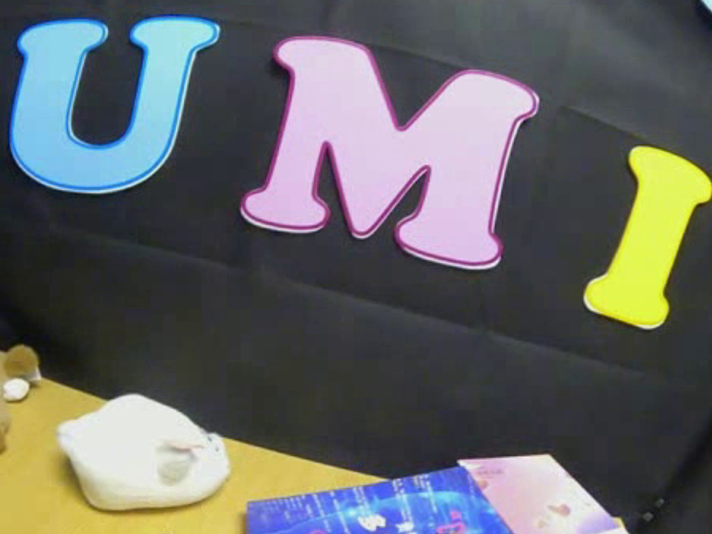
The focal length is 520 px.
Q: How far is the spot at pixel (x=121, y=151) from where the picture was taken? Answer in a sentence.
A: The spot at pixel (x=121, y=151) has a depth from the camera of 702 millimeters.
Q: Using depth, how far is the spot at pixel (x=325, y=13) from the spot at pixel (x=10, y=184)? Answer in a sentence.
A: Between the spot at pixel (x=325, y=13) and the spot at pixel (x=10, y=184), the distance is 583 millimeters.
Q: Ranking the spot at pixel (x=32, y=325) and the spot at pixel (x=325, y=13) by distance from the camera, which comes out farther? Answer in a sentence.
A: Comparing the spot at pixel (x=32, y=325) with the spot at pixel (x=325, y=13), the object at greater depth is the spot at pixel (x=32, y=325).
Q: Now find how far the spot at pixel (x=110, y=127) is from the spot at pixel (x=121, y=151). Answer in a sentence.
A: The distance from the spot at pixel (x=121, y=151) to the spot at pixel (x=110, y=127) is 50 millimeters.
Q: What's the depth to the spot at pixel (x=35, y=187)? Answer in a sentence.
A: The distance from the camera to the spot at pixel (x=35, y=187) is 719 millimeters.
